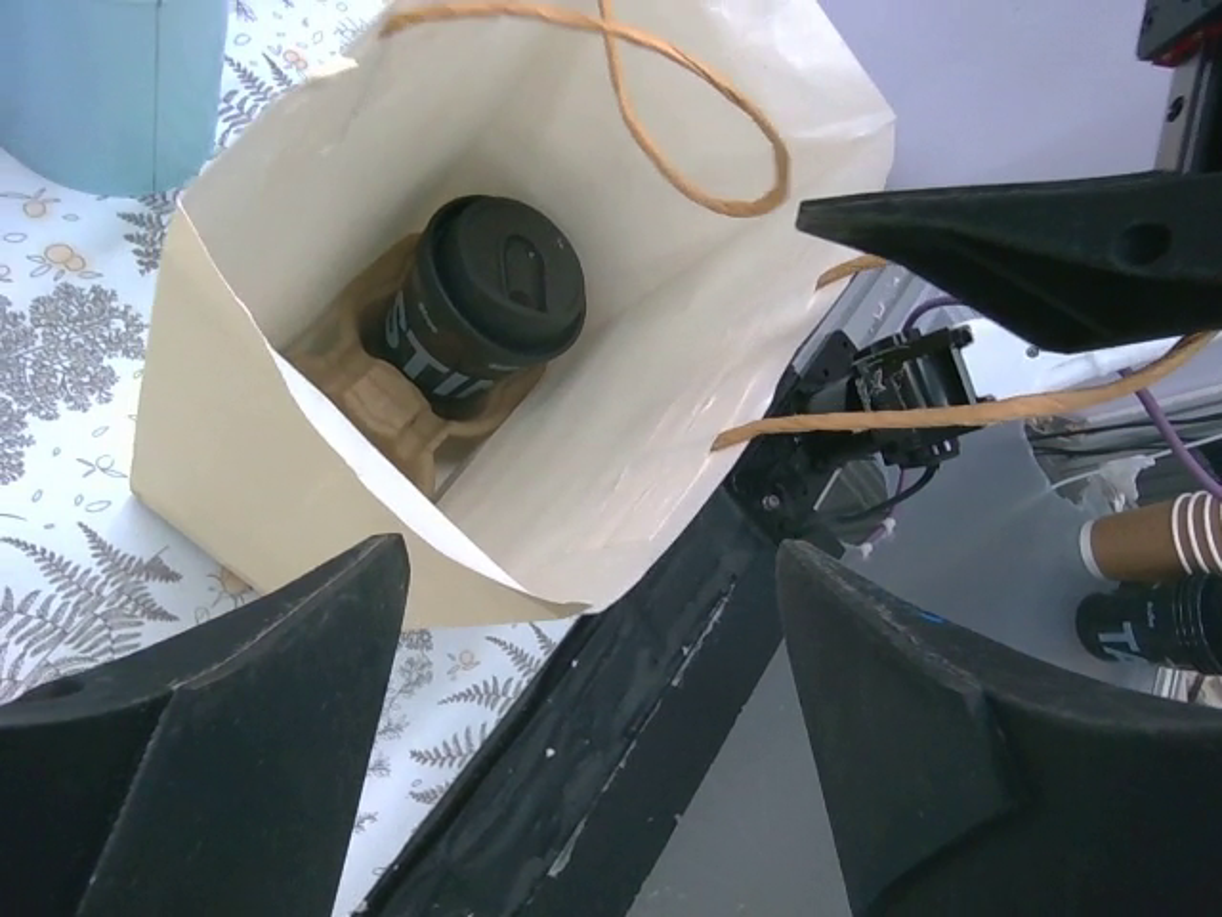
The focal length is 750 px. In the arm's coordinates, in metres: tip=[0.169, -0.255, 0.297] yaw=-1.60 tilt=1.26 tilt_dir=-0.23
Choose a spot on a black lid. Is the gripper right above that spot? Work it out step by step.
Black lid: at (506, 266)
Where the gripper would land: (306, 651)
Error right in the picture ≈ 0.043 m
Error up in the picture ≈ 0.164 m
Picture right, in the arm's axes = (cos(yaw), sin(yaw)) = (cos(-1.60), sin(-1.60)) = (-0.029, -1.000)
Picture up, in the arm's axes = (-sin(yaw), cos(yaw)) = (1.000, -0.029)
Move = error right · picture right + error up · picture up = 0.043 · (-0.029, -1.000) + 0.164 · (1.000, -0.029) = (0.163, -0.048) m
Goal = tip + move = (0.169, -0.255) + (0.163, -0.048) = (0.332, -0.303) m
Distance to move = √(0.163² + (-0.048)²) = 0.170 m
Lined up (within 0.02 m)? 0.170 ≥ 0.02, so no
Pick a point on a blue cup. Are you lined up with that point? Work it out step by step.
Blue cup: at (111, 81)
Where the gripper would land: (306, 651)
Error right in the picture ≈ -0.122 m
Error up in the picture ≈ 0.217 m
Picture right, in the arm's axes = (cos(yaw), sin(yaw)) = (cos(-1.60), sin(-1.60)) = (-0.029, -1.000)
Picture up, in the arm's axes = (-sin(yaw), cos(yaw)) = (1.000, -0.029)
Move = error right · picture right + error up · picture up = -0.122 · (-0.029, -1.000) + 0.217 · (1.000, -0.029) = (0.221, 0.116) m
Goal = tip + move = (0.169, -0.255) + (0.221, 0.116) = (0.390, -0.139) m
Distance to move = √(0.221² + 0.116²) = 0.250 m
Lined up (within 0.02 m)? 0.250 ≥ 0.02, so no
